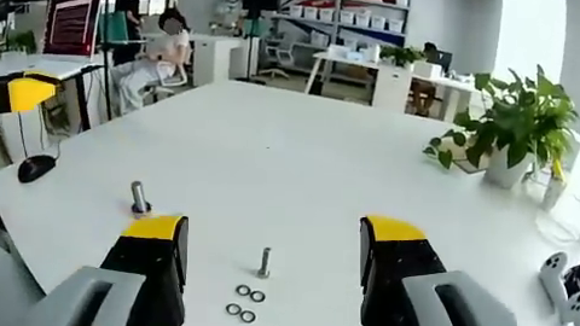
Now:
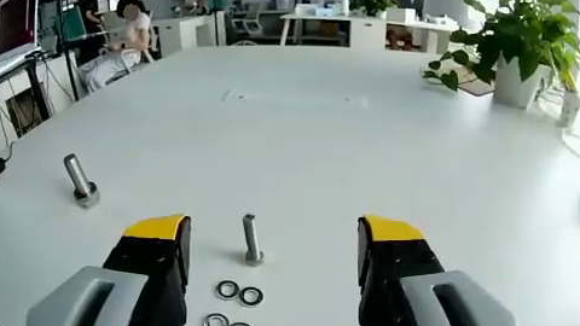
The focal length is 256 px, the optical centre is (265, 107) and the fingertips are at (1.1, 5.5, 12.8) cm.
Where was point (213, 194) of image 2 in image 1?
[237, 221]
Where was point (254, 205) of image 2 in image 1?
[268, 239]
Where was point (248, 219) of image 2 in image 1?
[267, 250]
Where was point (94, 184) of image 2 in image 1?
[150, 204]
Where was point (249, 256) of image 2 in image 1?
[261, 272]
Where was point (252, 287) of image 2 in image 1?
[260, 291]
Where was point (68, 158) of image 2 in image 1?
[135, 184]
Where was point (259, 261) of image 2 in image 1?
[267, 276]
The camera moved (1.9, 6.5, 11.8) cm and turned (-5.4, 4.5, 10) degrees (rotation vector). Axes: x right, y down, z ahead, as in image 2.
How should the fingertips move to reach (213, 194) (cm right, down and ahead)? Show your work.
Match in image 1: (237, 221)
Lens distortion: too large to triangulate
Estimated depth ≈ 27.8 cm
Right of the camera ≈ -6.0 cm
Down from the camera ≈ 10.0 cm
Offset = (right, down, depth) - fingertips = (-6.0, 10.0, 27.8) - (1.1, 5.5, 12.8) = (-7.1, 4.5, 15.0) cm
Between the fingers? no
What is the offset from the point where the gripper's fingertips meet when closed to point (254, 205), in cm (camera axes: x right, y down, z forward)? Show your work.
Match in image 1: (268, 239)
Lens distortion: too large to triangulate
Estimated depth ≈ 26.0 cm
Right of the camera ≈ -1.2 cm
Down from the camera ≈ 10.5 cm
Offset = (right, down, depth) - fingertips = (-1.2, 10.5, 26.0) - (1.1, 5.5, 12.8) = (-2.3, 5.0, 13.2) cm
Between the fingers? no
